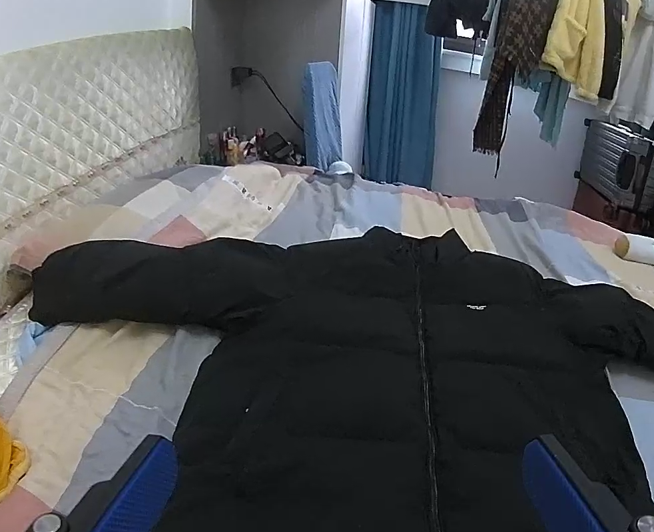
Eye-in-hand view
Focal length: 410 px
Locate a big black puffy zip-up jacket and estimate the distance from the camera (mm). 406,413, 423 millimetres
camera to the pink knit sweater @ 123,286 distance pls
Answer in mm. I'd need a view that shows the pink knit sweater, and this one doesn't.
